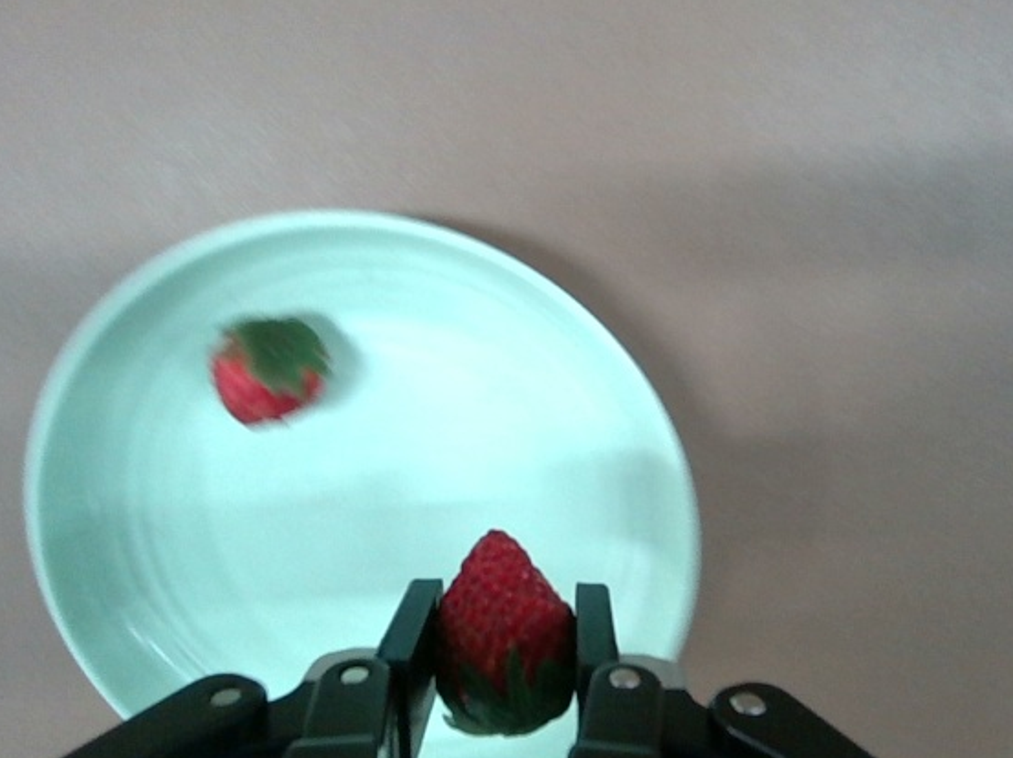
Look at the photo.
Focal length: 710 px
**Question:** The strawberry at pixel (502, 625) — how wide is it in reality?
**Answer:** 3cm

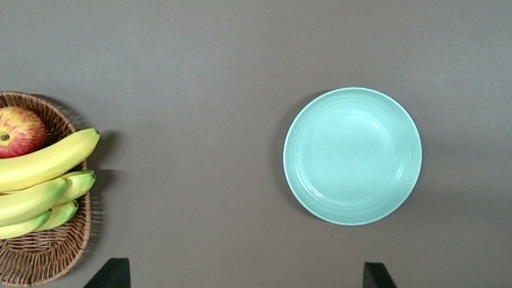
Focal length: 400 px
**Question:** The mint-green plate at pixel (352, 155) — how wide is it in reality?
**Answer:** 20cm

